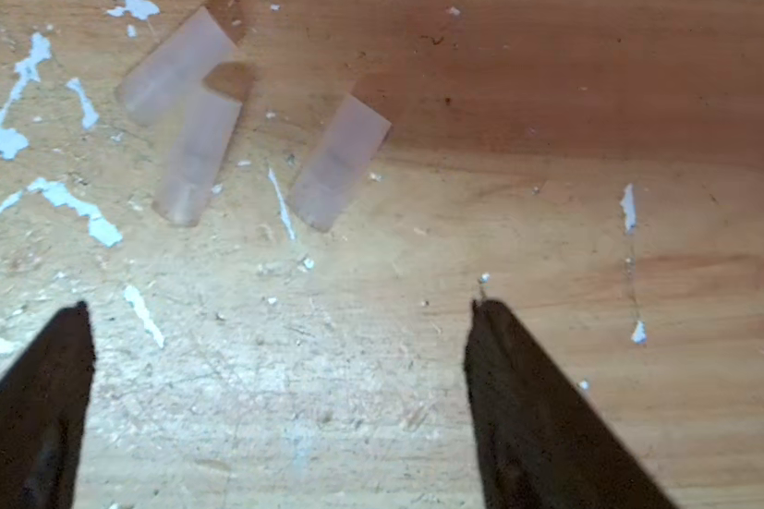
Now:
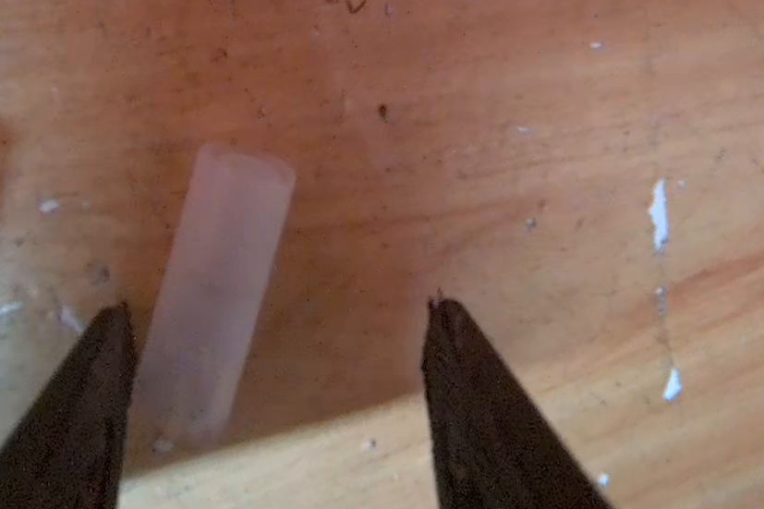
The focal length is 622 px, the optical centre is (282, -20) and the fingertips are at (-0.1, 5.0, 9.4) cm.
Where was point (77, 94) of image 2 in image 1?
[290, 62]
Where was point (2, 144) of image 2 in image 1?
[253, 79]
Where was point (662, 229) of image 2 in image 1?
[631, 218]
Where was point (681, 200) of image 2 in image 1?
[645, 201]
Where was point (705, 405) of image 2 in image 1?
[665, 355]
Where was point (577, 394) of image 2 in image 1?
[565, 315]
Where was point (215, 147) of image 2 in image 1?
[352, 101]
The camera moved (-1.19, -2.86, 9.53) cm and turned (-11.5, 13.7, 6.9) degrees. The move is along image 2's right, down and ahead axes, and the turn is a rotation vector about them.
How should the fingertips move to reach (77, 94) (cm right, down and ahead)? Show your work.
In image 1: (290, 62)
Lens distortion: small
With the camera's turn undone = (290, 62) rotated by (11.5, -13.7, -6.9) degrees = (142, -56)
Parallax in y = -56 - 94 = -150 px
Pixels from centre = -56 - (-20) = -36 px
Depth = (focal length · move down - pixels from centre · move ahead) / parallax = (622 · (-2.86) - (-36) · 9.53) / (-150) = (-1778.92 - (-343.08)) / (-150) = -1435.84 / (-150) = 9.6 cm
Right of the camera = (x - centre x) · depth / focal length = (77 - 282) · 9.6 / 622 = -3.2 cm
Down from the camera = (y - centre y) · depth / focal length = (94 - (-20)) · 9.6 / 622 = 1.8 cm
Offset = (right, down, depth) - fingertips = (-3.2, 1.8, 9.6) - (-0.1, 5.0, 9.4) = (-3.1, -3.2, 0.2) cm
Between the fingers? no
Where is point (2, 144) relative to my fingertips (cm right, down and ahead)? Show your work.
In image 1: (253, 79)
Lens distortion: small
With the camera's turn undone = (253, 79) rotated by (11.5, -13.7, -6.9) degrees = (106, -34)
Parallax in y = -34 - 144 = -178 px
Pixels from centre = -34 - (-20) = -14 px
Depth = (focal length · move down - pixels from centre · move ahead) / parallax = (622 · (-2.86) - (-14) · 9.53) / (-178) = (-1778.92 - (-133.42)) / (-178) = -1645.5 / (-178) = 9.2 cm
Right of the camera = (x - centre x) · depth / focal length = (2 - 282) · 9.2 / 622 = -4.1 cm
Down from the camera = (y - centre y) · depth / focal length = (144 - (-20)) · 9.2 / 622 = 2.4 cm
Offset = (right, down, depth) - fingertips = (-4.1, 2.4, 9.2) - (-0.1, 5.0, 9.4) = (-4.0, -2.6, -0.2) cm
Between the fingers? no
